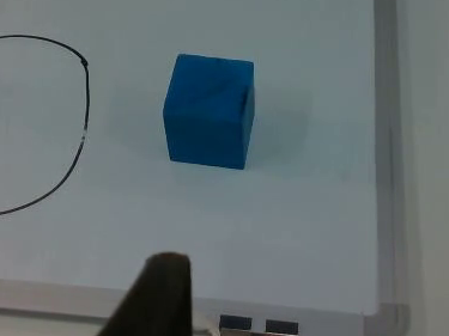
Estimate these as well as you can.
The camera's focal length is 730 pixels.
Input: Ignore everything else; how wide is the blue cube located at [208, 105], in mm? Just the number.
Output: 56
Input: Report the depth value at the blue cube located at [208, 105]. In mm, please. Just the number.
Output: 432
